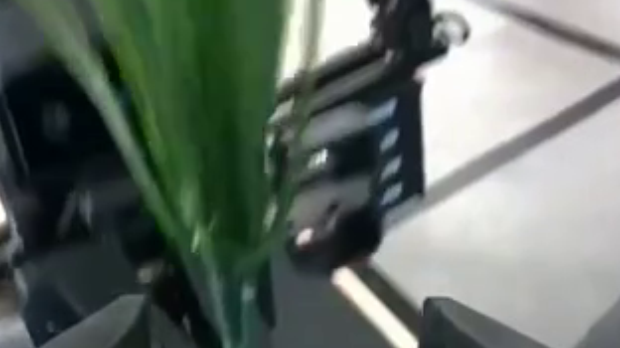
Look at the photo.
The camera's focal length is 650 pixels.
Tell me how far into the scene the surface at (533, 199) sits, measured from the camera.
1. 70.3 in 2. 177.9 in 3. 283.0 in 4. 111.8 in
1
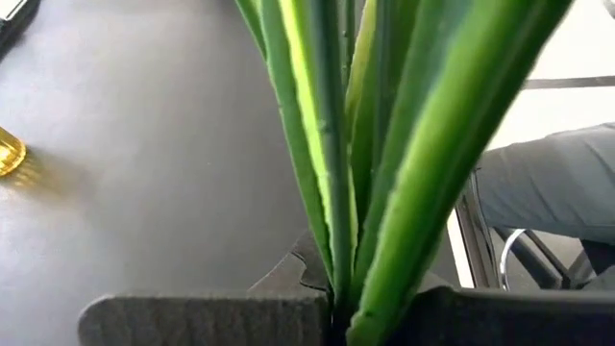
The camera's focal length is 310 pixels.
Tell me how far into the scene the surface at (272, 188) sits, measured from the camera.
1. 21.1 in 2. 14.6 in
2
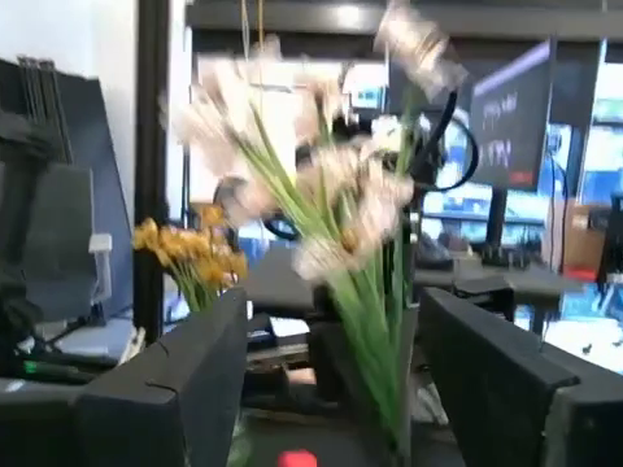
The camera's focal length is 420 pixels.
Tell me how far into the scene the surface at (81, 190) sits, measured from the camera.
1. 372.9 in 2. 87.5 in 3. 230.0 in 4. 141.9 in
2
